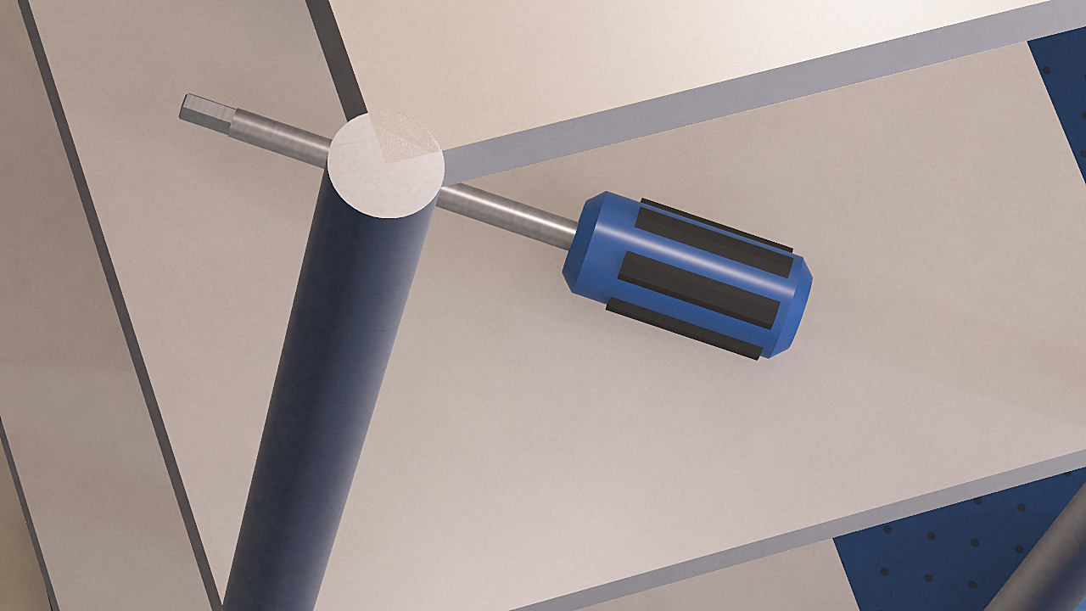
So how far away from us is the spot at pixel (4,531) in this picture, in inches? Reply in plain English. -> In this image, the depth of the spot at pixel (4,531) is roughly 47.3 in.
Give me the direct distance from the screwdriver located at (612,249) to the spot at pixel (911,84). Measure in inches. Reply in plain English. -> The spot at pixel (911,84) lies at a distance from the screwdriver located at (612,249) of about 3.3 in.
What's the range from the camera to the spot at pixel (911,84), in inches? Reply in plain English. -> From the viewpoint of this photo, the spot at pixel (911,84) is 31.1 in away.
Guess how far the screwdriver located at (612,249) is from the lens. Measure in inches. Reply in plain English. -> From where the picture was taken, the screwdriver located at (612,249) is about 29.3 in away.
